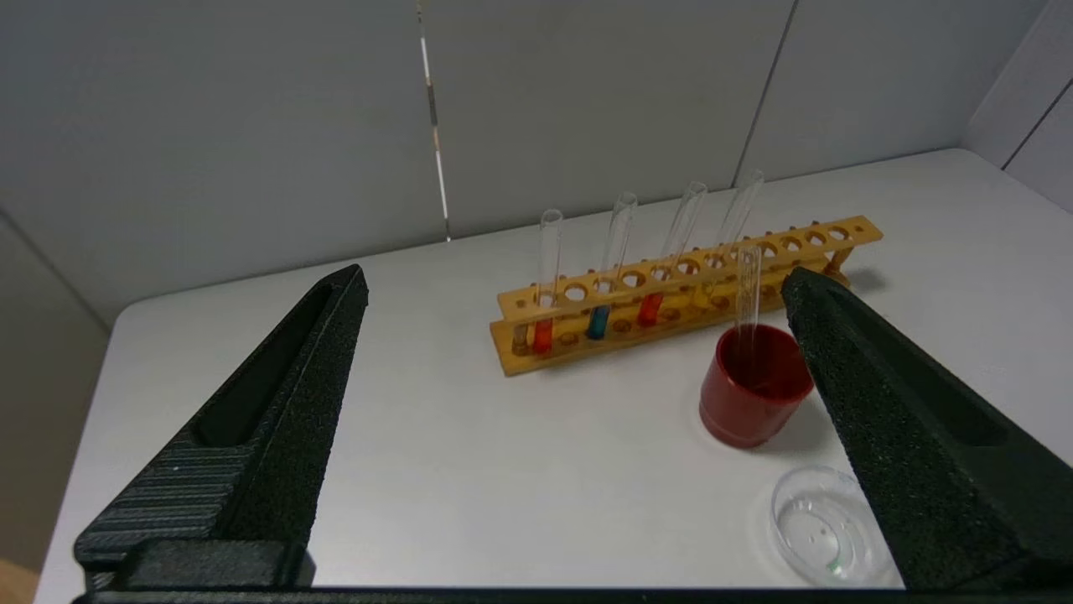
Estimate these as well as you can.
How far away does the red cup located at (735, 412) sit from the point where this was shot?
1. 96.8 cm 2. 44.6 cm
2.
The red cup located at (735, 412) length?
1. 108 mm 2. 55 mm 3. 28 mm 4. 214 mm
1.
